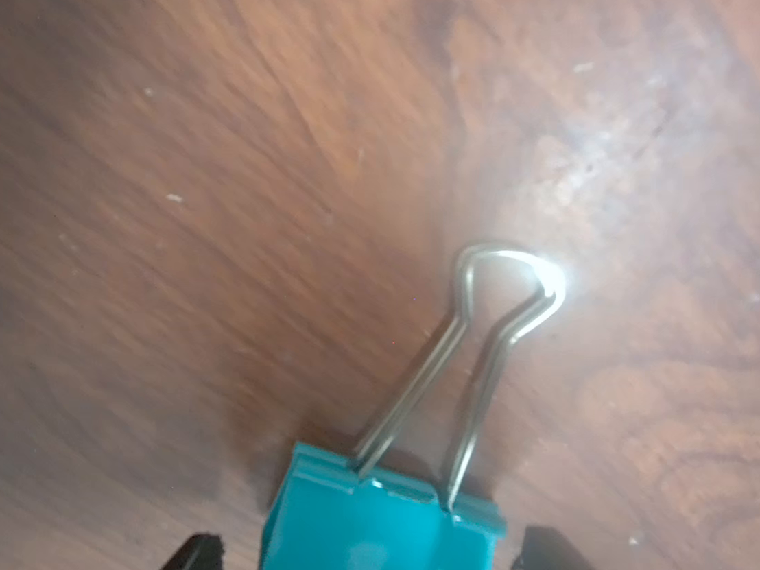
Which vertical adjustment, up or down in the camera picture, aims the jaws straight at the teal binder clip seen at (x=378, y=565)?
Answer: The gripper should go down.
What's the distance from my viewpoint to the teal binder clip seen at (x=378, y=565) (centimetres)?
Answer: 10.2 cm, roughly.
